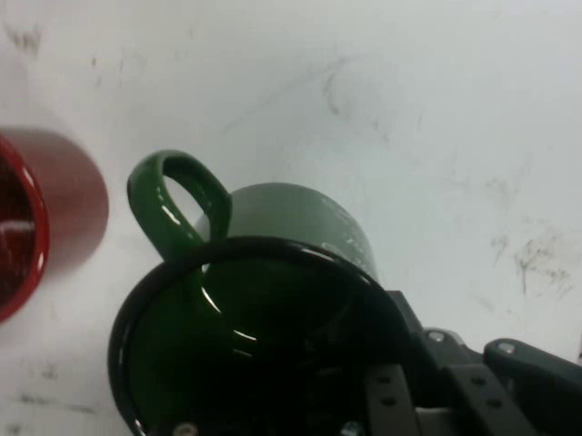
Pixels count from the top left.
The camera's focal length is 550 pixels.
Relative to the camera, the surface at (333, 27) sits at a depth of 30.5 centimeters.
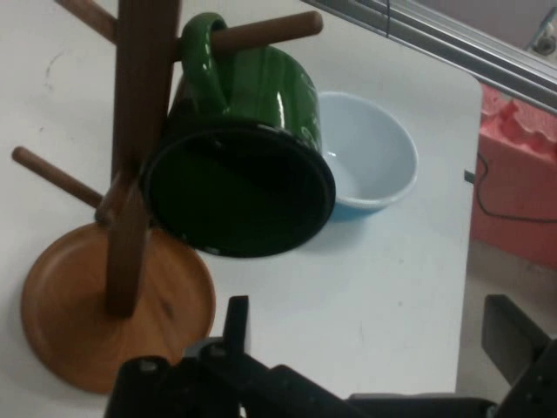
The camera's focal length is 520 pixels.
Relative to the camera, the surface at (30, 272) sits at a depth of 42.5 centimeters.
